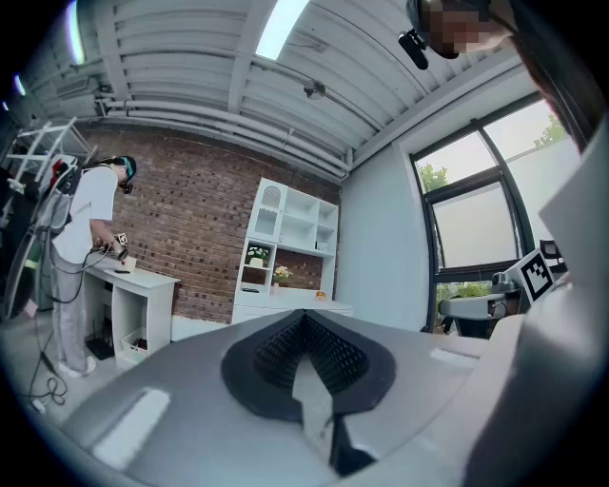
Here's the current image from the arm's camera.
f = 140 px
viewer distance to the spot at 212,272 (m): 1.33
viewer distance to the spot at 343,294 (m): 1.83
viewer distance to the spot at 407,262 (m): 1.21
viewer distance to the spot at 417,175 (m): 1.41
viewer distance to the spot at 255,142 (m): 1.62
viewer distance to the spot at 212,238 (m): 1.38
